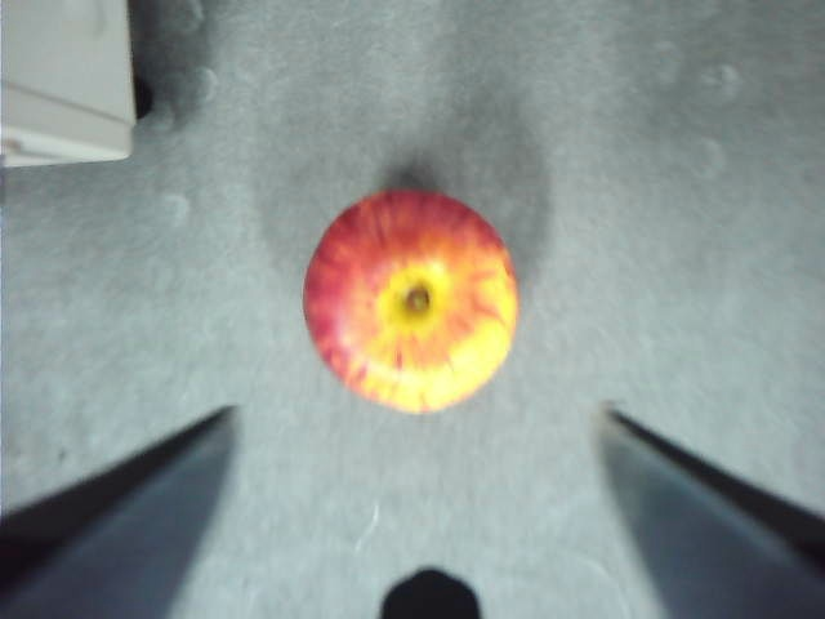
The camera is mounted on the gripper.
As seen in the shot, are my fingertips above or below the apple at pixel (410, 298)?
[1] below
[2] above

[1]

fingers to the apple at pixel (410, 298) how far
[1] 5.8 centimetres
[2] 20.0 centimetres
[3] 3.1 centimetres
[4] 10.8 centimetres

[1]

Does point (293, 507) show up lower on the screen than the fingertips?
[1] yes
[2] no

[1]

